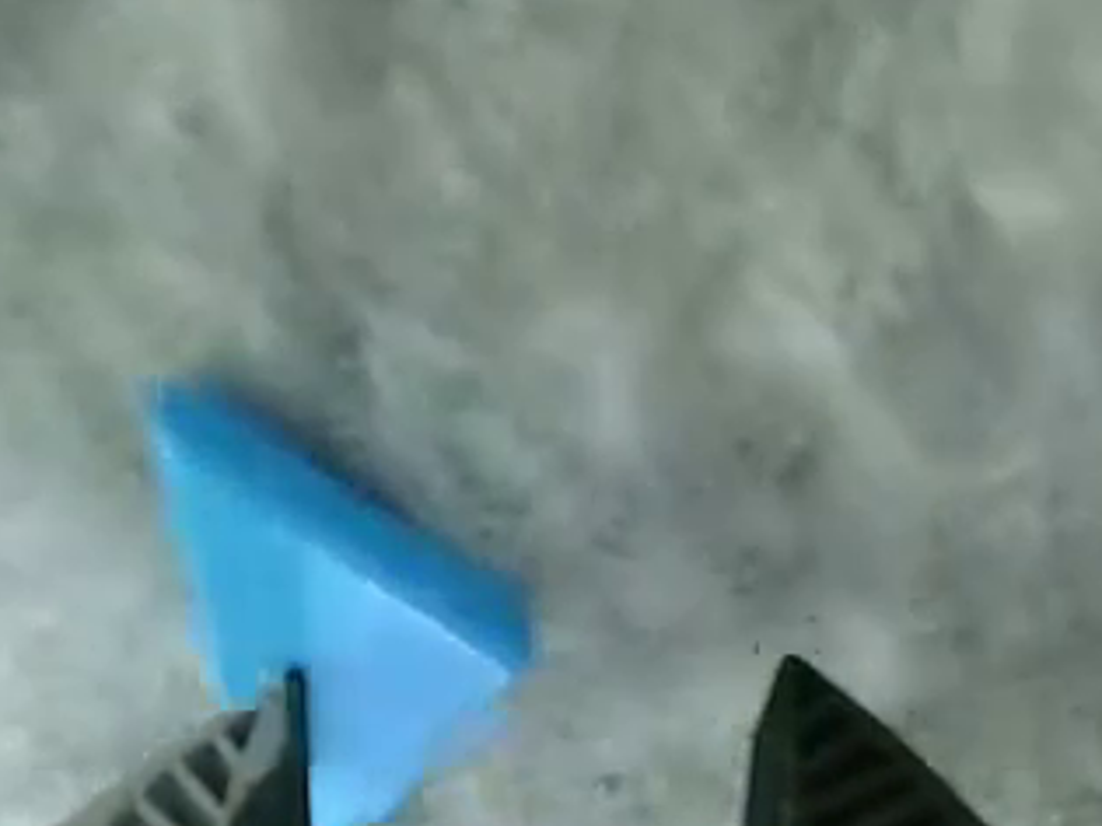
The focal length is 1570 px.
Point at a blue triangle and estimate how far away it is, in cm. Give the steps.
Pixel: (337, 624)
Opposite edges: (225, 383), (440, 764)
Span in the image = √((440 - 225)² + (764 - 383)²) = 437 px
True span ≈ 3.3 cm
Distance from the camera = focal length × true span / span in the image = 1570 × 3.3 / 437 = 11.9 cm
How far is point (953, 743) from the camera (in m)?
0.131
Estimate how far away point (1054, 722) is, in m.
0.130
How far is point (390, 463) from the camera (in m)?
0.115
